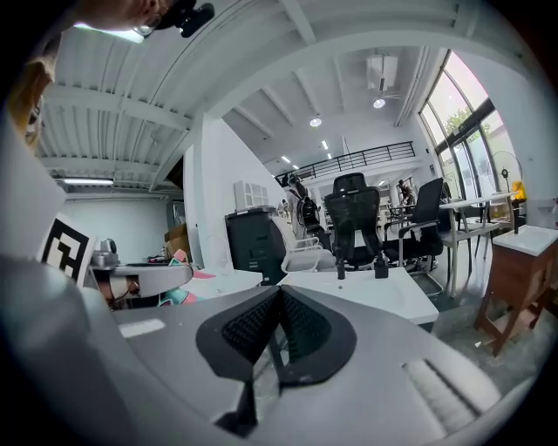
range point column 176, row 195 to point column 200, row 132 (feet): 10
depth at point column 278, row 164 (feet): 22
farther-by point column 396, row 179 vs point column 246, row 282 (feet): 12
sensor-to-point column 176, row 195 distance (feet): 11
point column 200, row 132 distance to camera (feet): 4
point column 187, row 163 depth from viewpoint (feet): 6
3D dist point column 396, row 179 to point column 278, row 164 (feet): 19
point column 249, row 106 camera range (feet): 14
